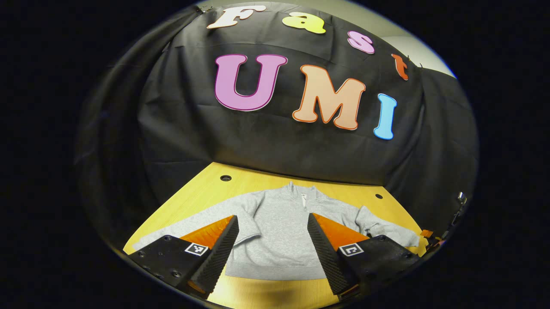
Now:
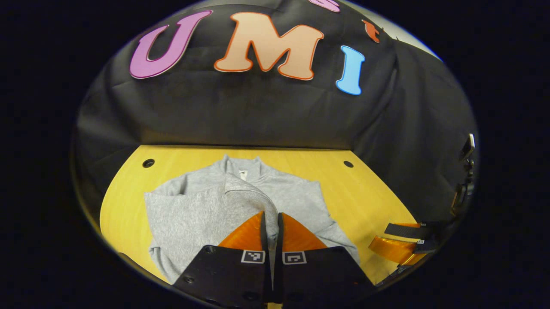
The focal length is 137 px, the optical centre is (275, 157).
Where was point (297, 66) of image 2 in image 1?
[347, 119]
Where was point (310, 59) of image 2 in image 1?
[355, 111]
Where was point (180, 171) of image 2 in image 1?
[256, 188]
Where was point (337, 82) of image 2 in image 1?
[375, 130]
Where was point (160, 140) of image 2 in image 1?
[235, 161]
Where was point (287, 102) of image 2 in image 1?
[338, 146]
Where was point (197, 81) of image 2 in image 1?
[277, 124]
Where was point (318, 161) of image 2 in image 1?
[356, 192]
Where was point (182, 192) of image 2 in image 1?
[261, 202]
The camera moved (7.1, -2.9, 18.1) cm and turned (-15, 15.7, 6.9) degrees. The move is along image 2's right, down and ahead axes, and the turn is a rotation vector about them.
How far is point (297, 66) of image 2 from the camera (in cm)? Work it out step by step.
In image 1: (347, 119)
Lens distortion: too large to triangulate
Estimated depth ≈ 35.5 cm
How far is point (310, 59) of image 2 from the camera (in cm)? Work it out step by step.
In image 1: (355, 111)
Lens distortion: too large to triangulate
Estimated depth ≈ 34.2 cm
